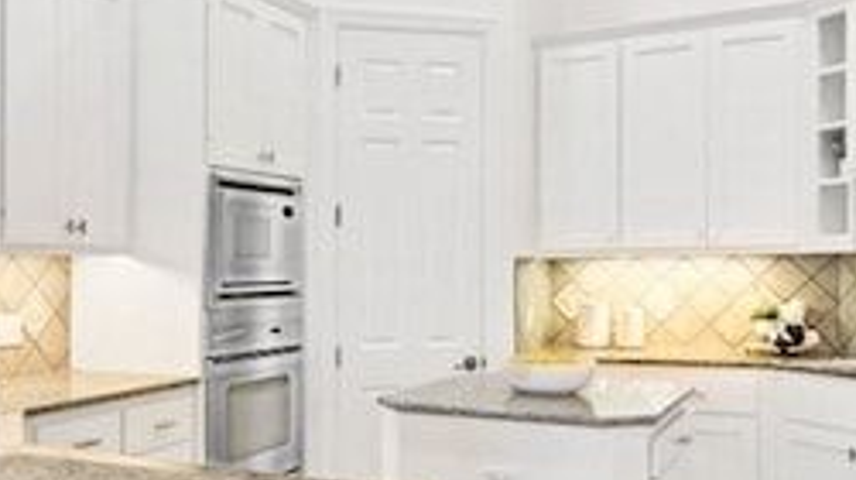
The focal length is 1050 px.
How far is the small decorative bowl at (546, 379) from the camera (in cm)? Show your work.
Endpoints: (508, 375), (593, 375)
Actual span ≈ 25.0 cm
Span in the image = 593 - 508 = 85 px
Distance = focal length × actual span / span in the image = 1050 × 25.0 / 85 = 308.8 cm
